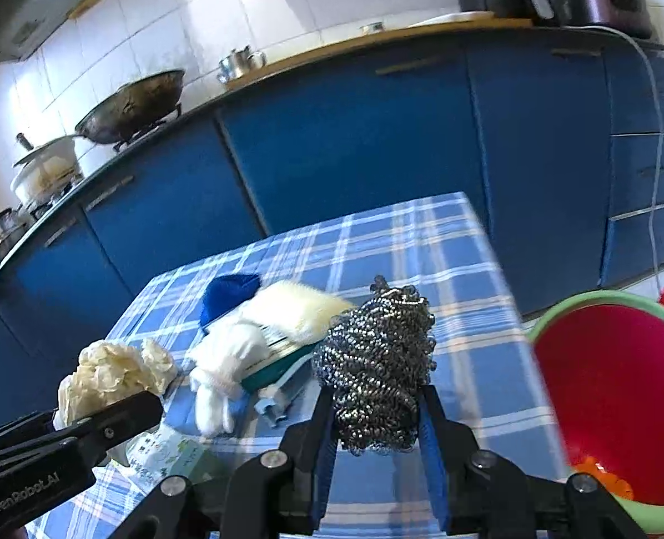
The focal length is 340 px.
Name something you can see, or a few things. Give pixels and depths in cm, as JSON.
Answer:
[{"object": "steel wool scrubber", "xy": [378, 363], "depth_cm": 11.5}, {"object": "printed packet", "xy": [175, 457], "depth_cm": 18.7}, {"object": "white glove", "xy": [225, 363], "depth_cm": 22.3}]

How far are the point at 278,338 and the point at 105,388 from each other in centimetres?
14.6

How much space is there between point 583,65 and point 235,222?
0.835m

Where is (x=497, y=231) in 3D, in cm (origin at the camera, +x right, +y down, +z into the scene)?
(37.3, -9.5, 70.7)

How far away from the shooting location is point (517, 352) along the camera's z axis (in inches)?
7.66

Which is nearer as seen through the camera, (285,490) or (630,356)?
(285,490)

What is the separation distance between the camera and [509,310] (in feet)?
0.749

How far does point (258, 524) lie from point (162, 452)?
19.5 centimetres

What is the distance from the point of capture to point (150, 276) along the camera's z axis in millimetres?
714

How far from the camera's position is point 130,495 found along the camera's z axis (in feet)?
0.642

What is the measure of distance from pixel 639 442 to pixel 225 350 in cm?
47.6

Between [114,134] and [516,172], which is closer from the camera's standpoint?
[516,172]

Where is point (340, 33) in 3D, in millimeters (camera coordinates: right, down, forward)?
(-2, -759, 898)

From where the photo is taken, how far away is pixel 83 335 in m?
0.779

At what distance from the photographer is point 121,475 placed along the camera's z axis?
217mm

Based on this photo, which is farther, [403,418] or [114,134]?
[114,134]

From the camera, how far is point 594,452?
316 mm

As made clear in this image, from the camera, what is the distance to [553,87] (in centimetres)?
53.5
